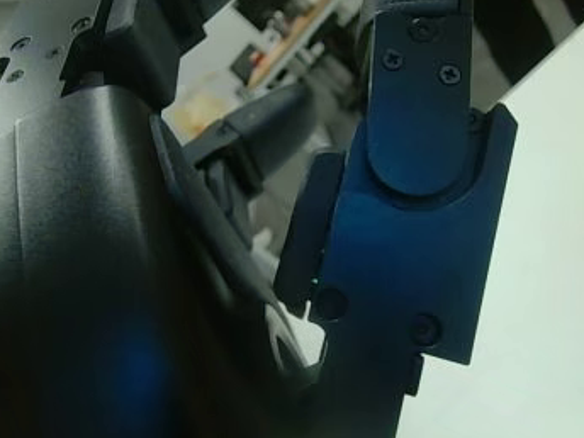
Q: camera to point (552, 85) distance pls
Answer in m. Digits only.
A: 0.521
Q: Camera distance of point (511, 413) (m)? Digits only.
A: 0.316
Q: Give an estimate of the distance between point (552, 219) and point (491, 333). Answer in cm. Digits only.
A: 10.7
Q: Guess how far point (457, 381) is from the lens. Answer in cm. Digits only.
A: 36.6
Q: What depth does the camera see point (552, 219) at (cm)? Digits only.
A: 39.7
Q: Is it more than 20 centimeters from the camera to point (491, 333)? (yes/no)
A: yes
